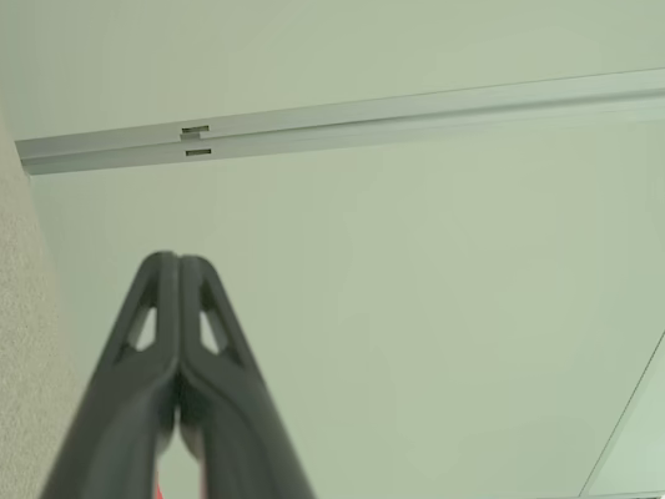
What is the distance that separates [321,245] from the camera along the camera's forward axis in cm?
91.9

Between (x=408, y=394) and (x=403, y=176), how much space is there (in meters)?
0.475

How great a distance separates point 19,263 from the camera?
368 mm

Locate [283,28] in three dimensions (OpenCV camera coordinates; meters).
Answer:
(-0.054, -0.252, 0.697)

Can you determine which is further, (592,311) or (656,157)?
(592,311)

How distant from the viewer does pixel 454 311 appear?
1045 mm

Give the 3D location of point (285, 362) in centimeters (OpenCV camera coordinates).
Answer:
(-8.1, 19.4, 107.2)

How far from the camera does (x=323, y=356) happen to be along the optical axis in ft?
3.532

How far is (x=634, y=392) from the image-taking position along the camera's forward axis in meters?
1.205

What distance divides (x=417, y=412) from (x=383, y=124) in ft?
2.039

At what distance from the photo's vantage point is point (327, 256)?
0.934 metres

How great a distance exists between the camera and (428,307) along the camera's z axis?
103.4 centimetres

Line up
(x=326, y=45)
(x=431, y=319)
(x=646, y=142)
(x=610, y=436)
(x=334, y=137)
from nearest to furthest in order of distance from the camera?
(x=326, y=45) → (x=334, y=137) → (x=646, y=142) → (x=431, y=319) → (x=610, y=436)

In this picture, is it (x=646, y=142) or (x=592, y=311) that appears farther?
(x=592, y=311)

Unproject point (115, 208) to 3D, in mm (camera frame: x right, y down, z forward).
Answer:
(-297, -58, 811)

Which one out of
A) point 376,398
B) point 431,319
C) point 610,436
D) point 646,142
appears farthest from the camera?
point 610,436

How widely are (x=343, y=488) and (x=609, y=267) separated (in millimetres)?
690

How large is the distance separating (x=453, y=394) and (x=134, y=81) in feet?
2.637

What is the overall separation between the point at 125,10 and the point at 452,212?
518mm

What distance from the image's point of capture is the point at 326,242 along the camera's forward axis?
91.8 cm

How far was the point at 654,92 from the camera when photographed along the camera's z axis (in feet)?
2.732

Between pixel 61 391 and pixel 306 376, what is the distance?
694mm
